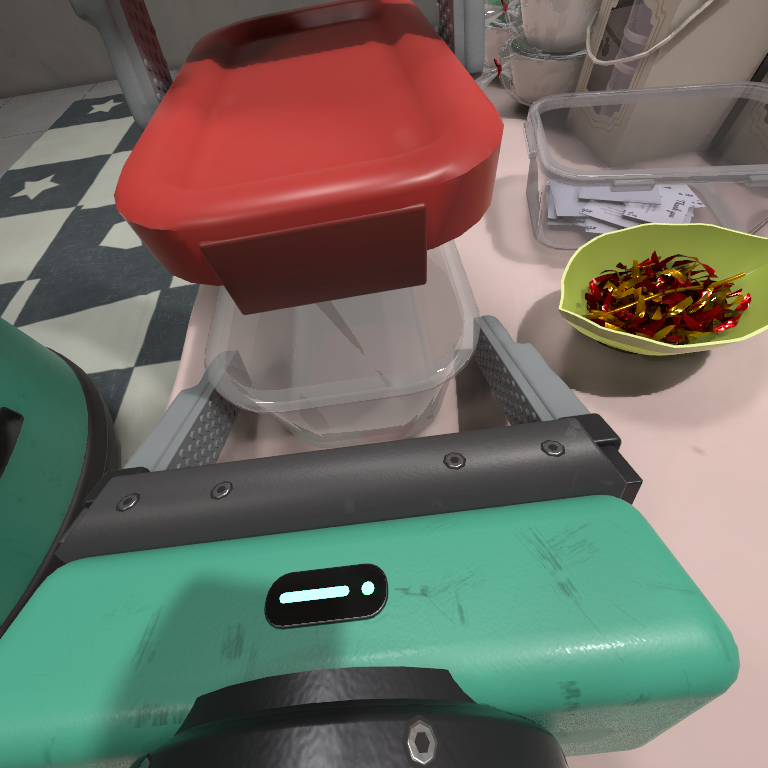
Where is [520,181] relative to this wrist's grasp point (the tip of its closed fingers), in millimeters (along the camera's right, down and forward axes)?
(113, -134, 88)

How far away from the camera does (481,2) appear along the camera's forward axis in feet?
0.346

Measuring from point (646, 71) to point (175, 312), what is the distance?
2.429 ft

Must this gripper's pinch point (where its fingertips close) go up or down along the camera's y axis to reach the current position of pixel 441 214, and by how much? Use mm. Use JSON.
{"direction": "up", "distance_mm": 22}

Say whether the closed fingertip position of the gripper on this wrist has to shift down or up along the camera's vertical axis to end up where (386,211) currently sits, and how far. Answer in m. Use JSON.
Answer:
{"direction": "up", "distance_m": 0.021}

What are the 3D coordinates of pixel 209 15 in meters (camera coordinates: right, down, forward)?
(-0.730, -1.542, 1.427)

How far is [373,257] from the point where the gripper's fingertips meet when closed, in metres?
0.085

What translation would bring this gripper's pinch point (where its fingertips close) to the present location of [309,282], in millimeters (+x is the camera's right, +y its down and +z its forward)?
(-6, -10, -79)

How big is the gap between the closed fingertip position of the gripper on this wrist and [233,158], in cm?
9.0

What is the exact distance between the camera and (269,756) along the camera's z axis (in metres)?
0.034

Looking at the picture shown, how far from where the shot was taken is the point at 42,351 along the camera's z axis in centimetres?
44.8

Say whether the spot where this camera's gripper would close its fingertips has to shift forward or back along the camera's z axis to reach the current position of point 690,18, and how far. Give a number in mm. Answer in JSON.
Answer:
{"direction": "forward", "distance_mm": 20}

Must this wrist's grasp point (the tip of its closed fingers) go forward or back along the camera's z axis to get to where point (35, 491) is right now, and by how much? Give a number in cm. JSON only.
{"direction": "forward", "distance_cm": 18.6}

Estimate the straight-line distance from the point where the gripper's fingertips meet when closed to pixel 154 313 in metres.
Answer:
0.694

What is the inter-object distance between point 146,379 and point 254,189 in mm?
647

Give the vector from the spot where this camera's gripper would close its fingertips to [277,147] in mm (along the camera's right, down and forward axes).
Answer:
(-16, -48, -72)

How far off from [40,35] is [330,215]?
2.427 m

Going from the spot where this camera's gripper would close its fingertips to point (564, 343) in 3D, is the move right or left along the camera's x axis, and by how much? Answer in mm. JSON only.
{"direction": "right", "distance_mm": 104}

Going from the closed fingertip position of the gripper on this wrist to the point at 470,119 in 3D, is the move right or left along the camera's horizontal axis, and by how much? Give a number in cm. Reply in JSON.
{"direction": "right", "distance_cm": 3.3}

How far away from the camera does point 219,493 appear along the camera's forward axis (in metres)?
0.073
